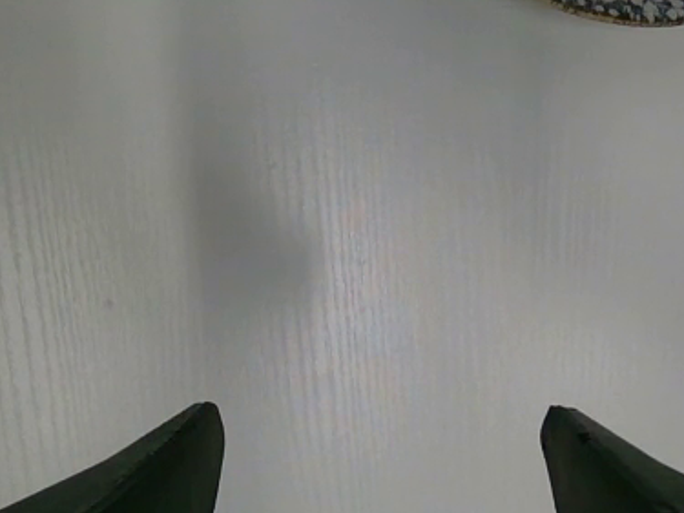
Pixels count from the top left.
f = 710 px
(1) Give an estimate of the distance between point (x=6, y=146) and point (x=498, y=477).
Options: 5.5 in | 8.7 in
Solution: 8.7 in
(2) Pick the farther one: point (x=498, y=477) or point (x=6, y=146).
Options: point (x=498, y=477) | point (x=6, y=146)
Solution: point (x=498, y=477)
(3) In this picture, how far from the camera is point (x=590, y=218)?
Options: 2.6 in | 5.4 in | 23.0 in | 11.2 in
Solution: 11.2 in
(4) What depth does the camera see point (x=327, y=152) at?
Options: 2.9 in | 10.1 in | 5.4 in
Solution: 10.1 in
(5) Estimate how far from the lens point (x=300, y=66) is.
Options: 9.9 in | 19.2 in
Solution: 9.9 in
